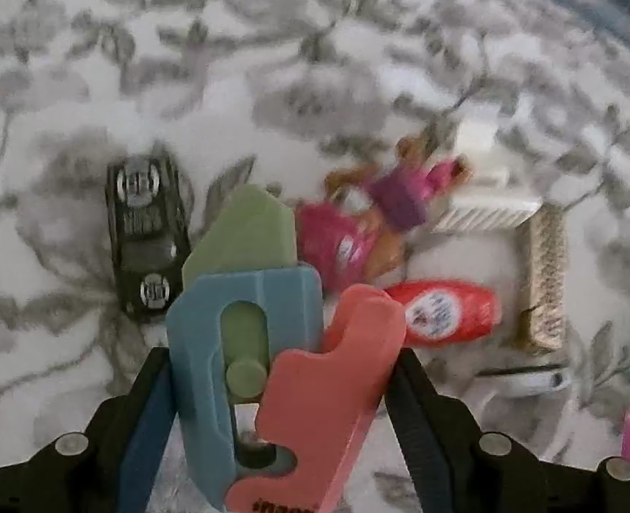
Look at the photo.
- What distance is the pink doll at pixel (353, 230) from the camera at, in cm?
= 16.6
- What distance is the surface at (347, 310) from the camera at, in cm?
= 11.1
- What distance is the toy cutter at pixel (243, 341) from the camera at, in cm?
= 10.5
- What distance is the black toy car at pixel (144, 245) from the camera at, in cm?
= 16.4
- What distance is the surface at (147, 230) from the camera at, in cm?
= 16.4
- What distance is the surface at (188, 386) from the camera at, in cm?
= 10.4
